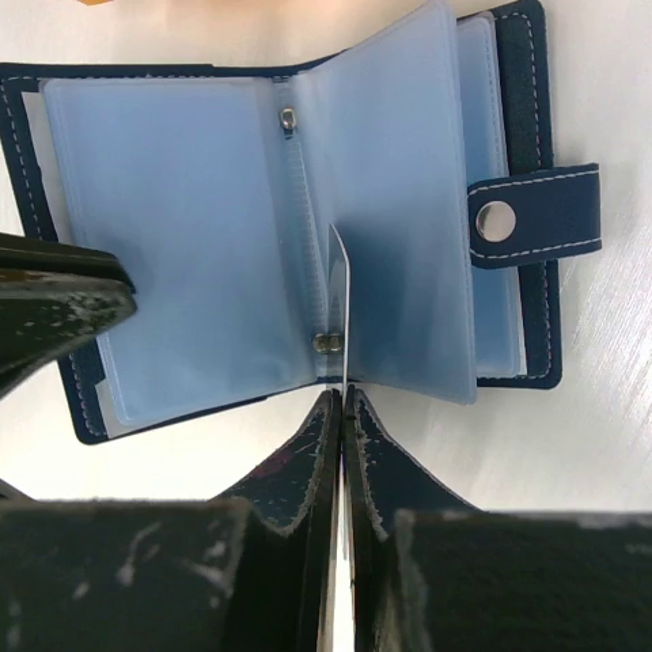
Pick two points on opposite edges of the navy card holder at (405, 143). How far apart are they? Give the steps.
Real size ≈ 12.6 cm
Edges: (109, 251), (598, 179)
Size in pixels = √((598 − 109)² + (251 − 179)²) = 494 px
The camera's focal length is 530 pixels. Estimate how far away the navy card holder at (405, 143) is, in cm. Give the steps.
Distance from the camera = focal length × real size ÷ size in pixels = 530 × 12.6 ÷ 494 = 13.5 cm
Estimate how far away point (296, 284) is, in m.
0.17
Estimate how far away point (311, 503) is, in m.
0.07
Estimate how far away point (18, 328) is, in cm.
11.9
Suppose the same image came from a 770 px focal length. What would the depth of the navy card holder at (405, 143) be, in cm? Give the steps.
Distance from the camera = focal length × real size ÷ size in pixels = 770 × 12.6 ÷ 494 = 19.6 cm
